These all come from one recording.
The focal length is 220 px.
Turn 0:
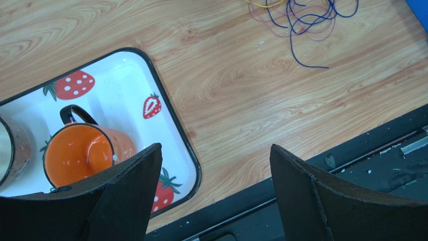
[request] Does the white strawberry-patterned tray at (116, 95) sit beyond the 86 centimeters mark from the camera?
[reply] nope
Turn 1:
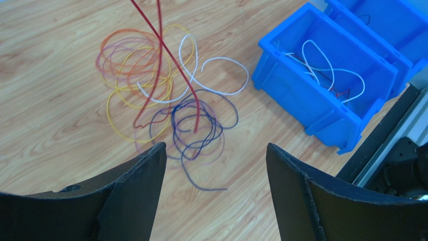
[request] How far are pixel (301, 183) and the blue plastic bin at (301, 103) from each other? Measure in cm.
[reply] 33.1 centimeters
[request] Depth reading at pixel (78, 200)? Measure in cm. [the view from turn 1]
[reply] 5.6 centimeters
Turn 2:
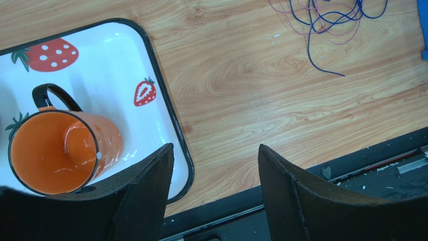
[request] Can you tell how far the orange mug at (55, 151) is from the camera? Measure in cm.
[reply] 27.6 centimeters
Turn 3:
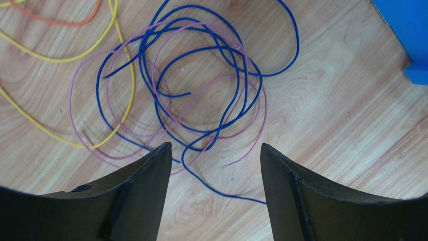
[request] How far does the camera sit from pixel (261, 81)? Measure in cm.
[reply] 17.5 centimeters
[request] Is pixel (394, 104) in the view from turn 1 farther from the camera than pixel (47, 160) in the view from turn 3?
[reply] yep
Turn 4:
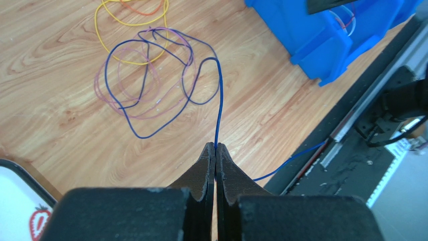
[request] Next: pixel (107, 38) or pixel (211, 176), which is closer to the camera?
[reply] pixel (211, 176)
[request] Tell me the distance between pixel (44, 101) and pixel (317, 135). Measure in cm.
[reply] 43.9 centimeters
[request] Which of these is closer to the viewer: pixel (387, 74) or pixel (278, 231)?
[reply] pixel (278, 231)
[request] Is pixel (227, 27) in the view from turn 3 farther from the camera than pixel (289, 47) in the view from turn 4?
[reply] nope
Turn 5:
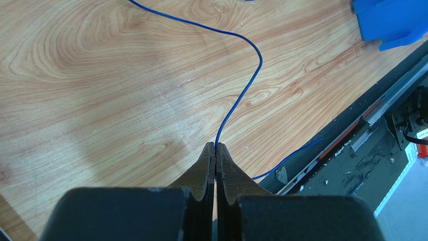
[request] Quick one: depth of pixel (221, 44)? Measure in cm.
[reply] 19.7 centimeters
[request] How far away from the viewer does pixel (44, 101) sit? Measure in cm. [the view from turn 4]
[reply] 30.0 centimeters
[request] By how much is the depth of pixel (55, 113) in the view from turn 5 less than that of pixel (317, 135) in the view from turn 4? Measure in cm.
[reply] 25.9 centimeters
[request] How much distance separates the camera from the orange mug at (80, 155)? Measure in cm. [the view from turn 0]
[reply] 32.4 centimeters
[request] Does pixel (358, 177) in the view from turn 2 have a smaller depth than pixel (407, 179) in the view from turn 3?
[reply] nope
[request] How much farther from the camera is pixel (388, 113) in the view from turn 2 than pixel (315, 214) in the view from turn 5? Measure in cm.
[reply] 32.1 centimeters
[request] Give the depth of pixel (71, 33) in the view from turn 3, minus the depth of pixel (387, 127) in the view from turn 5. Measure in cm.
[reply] -17.4 centimeters
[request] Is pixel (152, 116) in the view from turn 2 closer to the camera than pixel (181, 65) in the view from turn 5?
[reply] nope
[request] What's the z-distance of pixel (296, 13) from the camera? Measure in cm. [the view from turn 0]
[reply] 38.1 centimeters
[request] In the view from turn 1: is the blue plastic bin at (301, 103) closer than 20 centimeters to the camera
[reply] nope
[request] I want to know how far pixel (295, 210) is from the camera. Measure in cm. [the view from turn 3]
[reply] 8.4 centimeters
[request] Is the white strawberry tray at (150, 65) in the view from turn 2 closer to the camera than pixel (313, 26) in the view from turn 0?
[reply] yep
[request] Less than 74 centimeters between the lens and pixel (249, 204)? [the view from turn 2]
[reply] yep
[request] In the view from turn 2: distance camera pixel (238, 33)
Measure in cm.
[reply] 32.7 centimeters
